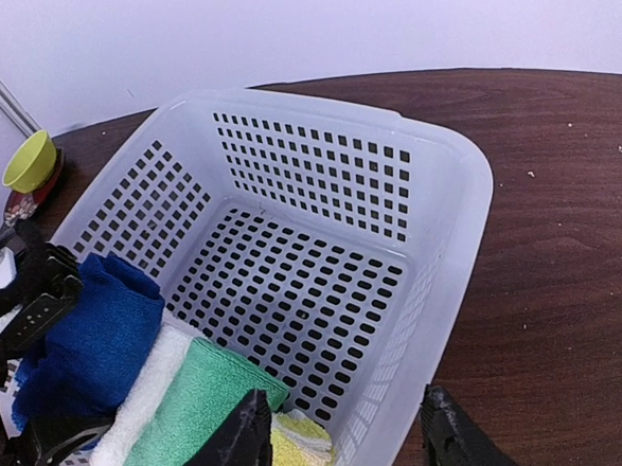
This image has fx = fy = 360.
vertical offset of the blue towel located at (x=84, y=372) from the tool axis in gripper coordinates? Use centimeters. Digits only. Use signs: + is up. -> -6.6
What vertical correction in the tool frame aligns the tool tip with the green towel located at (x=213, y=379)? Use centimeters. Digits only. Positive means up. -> -7.8
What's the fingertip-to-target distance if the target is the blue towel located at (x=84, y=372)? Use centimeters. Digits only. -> 17.6
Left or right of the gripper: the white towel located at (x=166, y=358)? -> left
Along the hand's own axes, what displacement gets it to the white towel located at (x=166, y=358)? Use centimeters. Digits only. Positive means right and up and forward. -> -11.2, -7.6, 8.1
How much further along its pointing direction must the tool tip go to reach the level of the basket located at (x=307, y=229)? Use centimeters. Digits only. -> 20.2
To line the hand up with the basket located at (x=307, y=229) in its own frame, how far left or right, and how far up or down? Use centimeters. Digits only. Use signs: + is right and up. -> -2.9, -4.2
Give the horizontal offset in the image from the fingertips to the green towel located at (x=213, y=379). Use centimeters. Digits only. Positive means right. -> -7.7
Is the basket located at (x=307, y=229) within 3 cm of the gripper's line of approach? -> No.
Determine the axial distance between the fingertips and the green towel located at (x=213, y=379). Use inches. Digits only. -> 2.8
